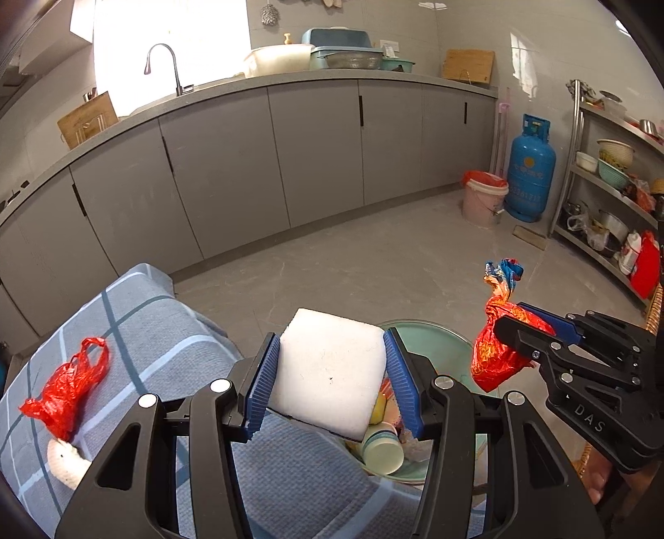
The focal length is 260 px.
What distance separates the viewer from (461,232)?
3.937 feet

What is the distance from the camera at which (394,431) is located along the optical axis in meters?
0.335

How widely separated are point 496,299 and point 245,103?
986mm

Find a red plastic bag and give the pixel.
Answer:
(69,386)

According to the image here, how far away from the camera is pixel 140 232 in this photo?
83.4cm

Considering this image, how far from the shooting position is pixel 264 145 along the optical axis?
90.3 cm

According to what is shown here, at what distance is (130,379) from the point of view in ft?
0.578

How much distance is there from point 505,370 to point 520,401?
4.04 inches

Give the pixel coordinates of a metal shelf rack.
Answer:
(577, 127)

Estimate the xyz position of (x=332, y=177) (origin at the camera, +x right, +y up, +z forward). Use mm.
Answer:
(15, 435, 1126)

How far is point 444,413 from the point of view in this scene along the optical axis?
63 mm

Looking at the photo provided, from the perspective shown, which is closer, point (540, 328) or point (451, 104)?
point (540, 328)

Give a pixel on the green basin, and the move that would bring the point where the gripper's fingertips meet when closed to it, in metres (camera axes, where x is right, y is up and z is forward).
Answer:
(431,336), offset (0.144, -0.055, 0.201)

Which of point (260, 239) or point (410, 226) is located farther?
point (410, 226)

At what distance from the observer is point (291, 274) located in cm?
105.8

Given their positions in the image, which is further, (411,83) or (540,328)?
(411,83)

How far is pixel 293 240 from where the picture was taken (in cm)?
124.6

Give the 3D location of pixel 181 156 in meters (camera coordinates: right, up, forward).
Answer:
(-0.549, 0.431, 0.767)

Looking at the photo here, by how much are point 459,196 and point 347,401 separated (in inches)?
69.83

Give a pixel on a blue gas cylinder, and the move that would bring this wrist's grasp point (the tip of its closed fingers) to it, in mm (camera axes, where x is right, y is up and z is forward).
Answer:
[531, 169], offset (1145, 612, 891)

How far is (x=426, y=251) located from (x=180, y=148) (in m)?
1.110

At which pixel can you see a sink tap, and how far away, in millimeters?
(177,77), 842 millimeters

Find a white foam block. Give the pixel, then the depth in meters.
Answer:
(328,373), 0.109 meters
